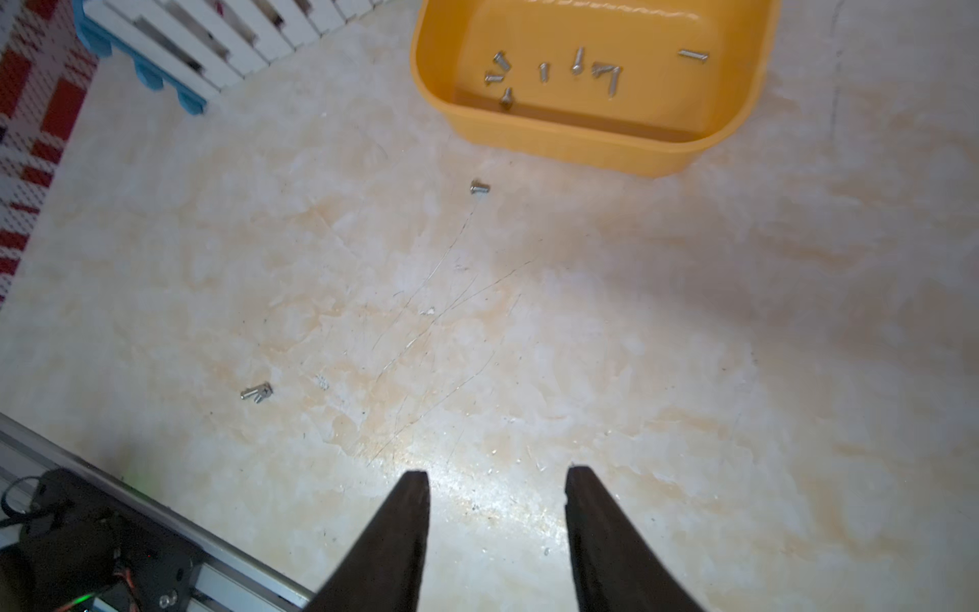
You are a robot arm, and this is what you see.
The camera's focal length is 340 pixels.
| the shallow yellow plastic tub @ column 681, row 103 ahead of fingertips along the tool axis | 10.4 inches. |
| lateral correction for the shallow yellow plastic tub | Right: 6.2 inches. |
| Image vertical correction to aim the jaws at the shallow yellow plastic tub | Up. |
